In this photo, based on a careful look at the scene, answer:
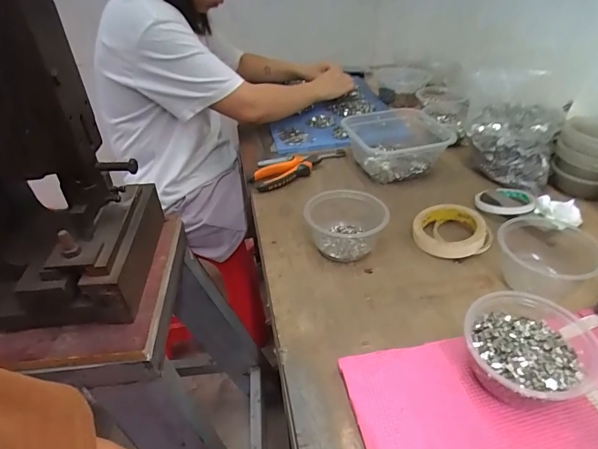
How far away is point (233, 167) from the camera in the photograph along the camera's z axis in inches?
39.76

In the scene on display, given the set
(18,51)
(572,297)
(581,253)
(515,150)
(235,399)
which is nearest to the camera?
(18,51)

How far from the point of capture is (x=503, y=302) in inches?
16.14

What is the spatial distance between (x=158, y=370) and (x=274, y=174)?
0.387 m

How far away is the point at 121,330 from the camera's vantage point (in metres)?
0.516

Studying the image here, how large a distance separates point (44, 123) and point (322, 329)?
0.379 m

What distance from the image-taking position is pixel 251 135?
0.880 metres

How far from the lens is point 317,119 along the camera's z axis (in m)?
0.905

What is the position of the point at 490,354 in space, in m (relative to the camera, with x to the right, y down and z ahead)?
(0.179, 0.121, 0.366)

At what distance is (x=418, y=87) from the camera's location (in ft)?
3.315

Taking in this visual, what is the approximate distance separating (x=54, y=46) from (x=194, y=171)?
49.5cm

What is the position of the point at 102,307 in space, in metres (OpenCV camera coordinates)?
(-0.256, 0.108, 0.511)

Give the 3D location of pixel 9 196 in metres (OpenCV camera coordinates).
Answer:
(-0.350, -0.033, 0.474)

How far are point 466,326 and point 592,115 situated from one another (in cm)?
54.4

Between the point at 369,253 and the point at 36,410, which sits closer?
the point at 36,410

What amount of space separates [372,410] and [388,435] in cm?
2.6

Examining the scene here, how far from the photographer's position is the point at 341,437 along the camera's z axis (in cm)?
36.5

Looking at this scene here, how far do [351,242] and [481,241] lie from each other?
0.177m

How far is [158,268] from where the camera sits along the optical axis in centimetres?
61.3

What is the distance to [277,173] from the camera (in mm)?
737

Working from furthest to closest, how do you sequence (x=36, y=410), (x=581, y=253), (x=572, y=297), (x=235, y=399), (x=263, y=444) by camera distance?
(x=235, y=399) > (x=263, y=444) > (x=581, y=253) > (x=572, y=297) > (x=36, y=410)

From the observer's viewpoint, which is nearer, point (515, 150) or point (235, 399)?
point (515, 150)

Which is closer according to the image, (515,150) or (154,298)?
(154,298)
